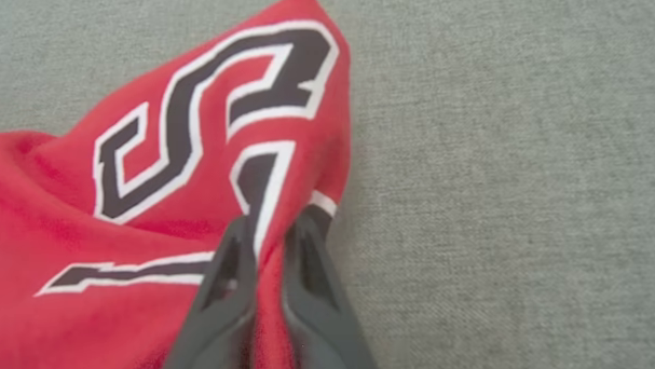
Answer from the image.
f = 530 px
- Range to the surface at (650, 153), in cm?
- About 13.1 centimeters.
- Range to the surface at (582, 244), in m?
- About 0.121 meters.
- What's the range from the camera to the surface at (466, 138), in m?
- About 0.142 meters.
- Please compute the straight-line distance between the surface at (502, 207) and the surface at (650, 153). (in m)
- About 0.038 meters.
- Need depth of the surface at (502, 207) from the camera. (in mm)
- About 130 millimeters.
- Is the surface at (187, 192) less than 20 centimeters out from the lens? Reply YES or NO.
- YES.
